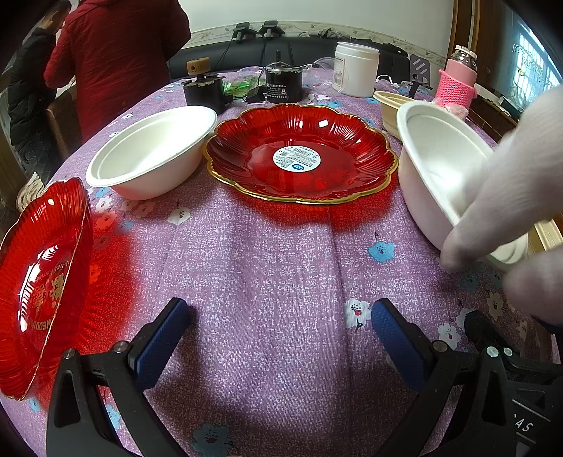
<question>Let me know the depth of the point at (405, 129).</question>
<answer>0.107 metres</answer>
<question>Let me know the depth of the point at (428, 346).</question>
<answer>0.061 metres</answer>
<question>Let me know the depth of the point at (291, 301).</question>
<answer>0.110 metres</answer>
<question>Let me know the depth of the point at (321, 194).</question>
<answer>0.150 metres</answer>
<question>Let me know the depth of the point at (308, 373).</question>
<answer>0.088 metres</answer>
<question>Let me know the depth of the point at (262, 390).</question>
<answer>0.083 metres</answer>
